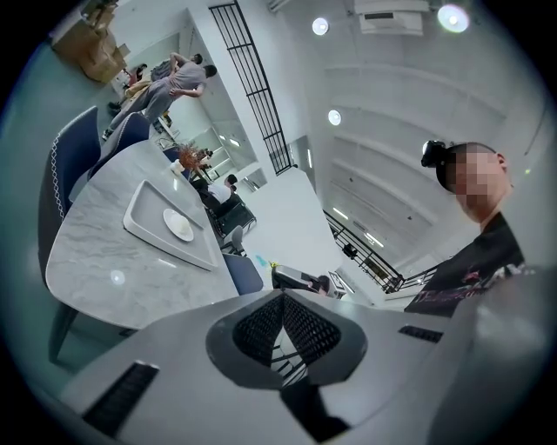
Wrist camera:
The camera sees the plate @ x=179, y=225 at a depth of 0.431 meters.
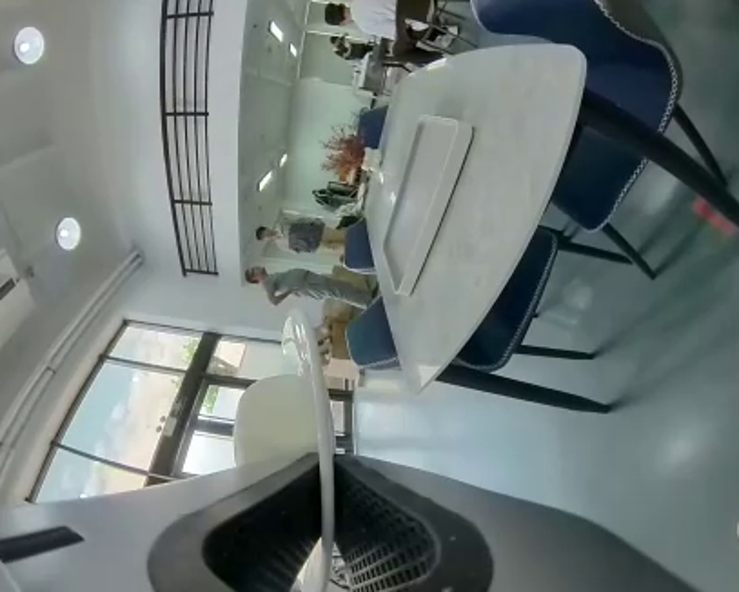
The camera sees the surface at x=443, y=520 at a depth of 0.062 meters.
